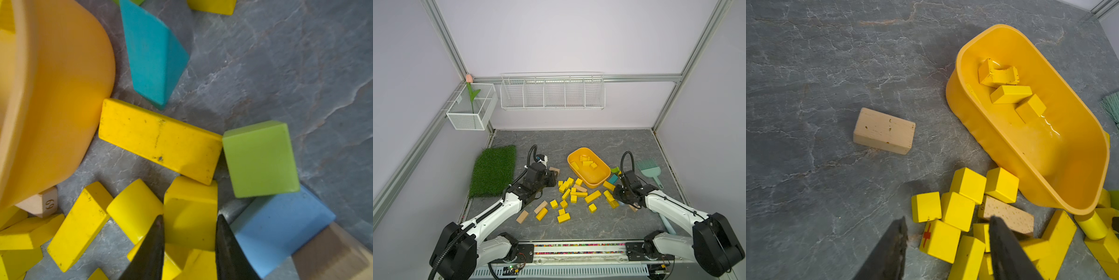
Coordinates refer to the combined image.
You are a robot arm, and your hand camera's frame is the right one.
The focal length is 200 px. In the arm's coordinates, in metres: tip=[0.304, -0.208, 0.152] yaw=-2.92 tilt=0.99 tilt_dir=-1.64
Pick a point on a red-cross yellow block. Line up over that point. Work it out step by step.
Red-cross yellow block: at (940, 240)
Where the gripper would land: (890, 227)
Error right in the image ≈ 0.044 m
Error up in the image ≈ -0.011 m
Image right, in the arm's axes = (cos(yaw), sin(yaw)) = (cos(-2.92), sin(-2.92)) = (-0.976, -0.220)
Image up, in the arm's axes = (-sin(yaw), cos(yaw)) = (0.220, -0.976)
Move = error right × image right + error up × image up = 0.044 × (-0.976, -0.220) + (-0.011) × (0.220, -0.976) = (-0.045, 0.001) m
Goal = tip + move = (0.304, -0.208) + (-0.045, 0.001) = (0.259, -0.207) m
Distance to move = √((-0.045)² + 0.001²) = 0.045 m
Already lined up (within 0.02 m)? 0.045 ≥ 0.02, so no
